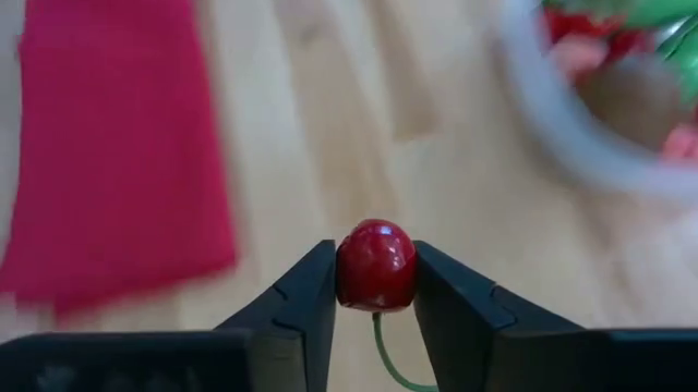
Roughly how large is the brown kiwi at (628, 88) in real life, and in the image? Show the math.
Physical size: about 4.3 cm
Opposite edges: (607, 66), (669, 131)
Size in pixels = sqrt((669 - 607)^2 + (131 - 66)^2) = 90 px
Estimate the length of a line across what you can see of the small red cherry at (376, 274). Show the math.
Physical size: about 2.4 cm
Opposite edges: (376, 219), (376, 310)
Size in pixels = 310 - 219 = 91 px
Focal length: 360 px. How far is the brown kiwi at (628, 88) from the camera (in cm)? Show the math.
Distance from the camera = focal length * physical size / size in pixels = 360 * 4.3 / 90 = 17.2 cm
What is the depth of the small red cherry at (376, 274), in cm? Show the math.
Distance from the camera = focal length * physical size / size in pixels = 360 * 2.4 / 91 = 9.5 cm
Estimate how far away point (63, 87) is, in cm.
22.1
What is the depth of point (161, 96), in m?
0.224
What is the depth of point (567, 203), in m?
0.201
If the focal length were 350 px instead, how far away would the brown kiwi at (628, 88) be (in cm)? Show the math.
Distance from the camera = focal length * physical size / size in pixels = 350 * 4.3 / 90 = 16.7 cm
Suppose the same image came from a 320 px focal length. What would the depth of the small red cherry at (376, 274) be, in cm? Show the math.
Distance from the camera = focal length * physical size / size in pixels = 320 * 2.4 / 91 = 8.4 cm
